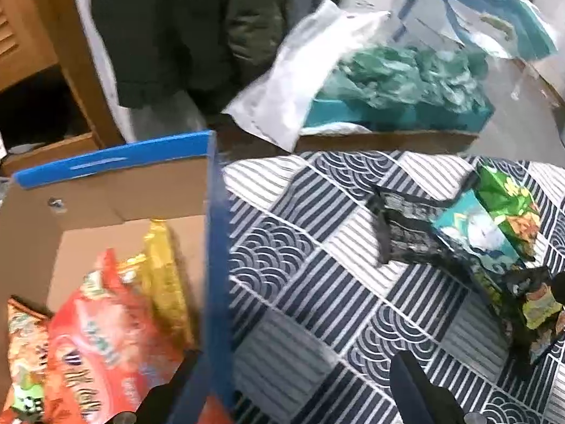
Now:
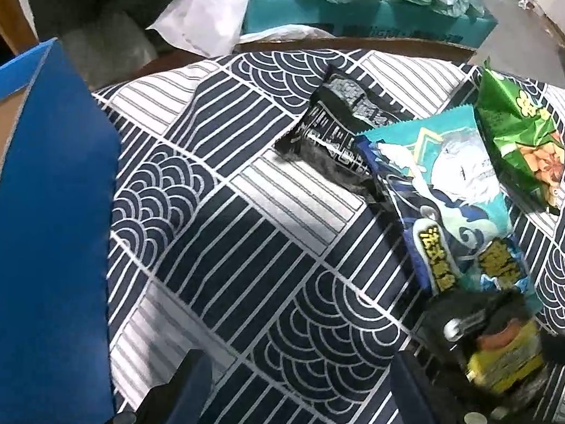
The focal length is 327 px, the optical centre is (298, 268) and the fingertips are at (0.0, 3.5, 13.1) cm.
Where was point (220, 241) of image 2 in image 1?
[322, 285]
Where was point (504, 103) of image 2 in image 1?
[495, 188]
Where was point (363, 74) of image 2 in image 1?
[402, 171]
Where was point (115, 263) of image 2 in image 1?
[238, 297]
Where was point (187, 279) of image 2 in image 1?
[300, 309]
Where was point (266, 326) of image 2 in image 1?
[352, 338]
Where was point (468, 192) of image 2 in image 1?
[489, 244]
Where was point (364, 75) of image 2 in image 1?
[402, 172]
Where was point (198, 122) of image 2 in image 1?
[297, 203]
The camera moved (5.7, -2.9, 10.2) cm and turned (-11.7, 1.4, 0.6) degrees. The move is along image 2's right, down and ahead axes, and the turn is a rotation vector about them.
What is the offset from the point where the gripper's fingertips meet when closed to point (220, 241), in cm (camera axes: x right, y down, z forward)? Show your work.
Match in image 1: (322, 285)
Lens distortion: small
With the camera's turn undone = (322, 285) rotated by (11.7, -1.4, -0.6) degrees = (314, 218)
Disparity in x = 314 - 220 = 94 px
Pixels from centre = 314 - 298 = 16 px
Depth = (focal length · move right - pixels from centre · move ahead) / disparity = (327 · 5.7 - 16 · 10.2) / 94 = (1863.9 - 163.2) / 94 = 1700.7 / 94 = 18.1 cm
Right of the camera = (x - centre x) · depth / focal length = (220 - 298) · 18.1 / 327 = -4.3 cm
Down from the camera = (y - centre y) · depth / focal length = (241 - 268) · 18.1 / 327 = -1.5 cm
From the fingertips = (right, down, depth) - fingertips = (-4.3, -1.5, 18.1) - (0.0, 3.5, 13.1) = (-4.3, -5.0, 5.0) cm
If I closed now, would that point be between the fingertips? no
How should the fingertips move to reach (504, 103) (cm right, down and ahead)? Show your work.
Match in image 1: (495, 188)
Lens distortion: too large to triangulate
Depth ≈ 18.1 cm
Right of the camera ≈ 15.0 cm
Down from the camera ≈ -12.1 cm
From the fingertips = (right, down, depth) - fingertips = (15.0, -12.1, 18.1) - (0.0, 3.5, 13.1) = (15.0, -15.6, 5.0) cm
If I closed now, would that point be between the fingertips? no
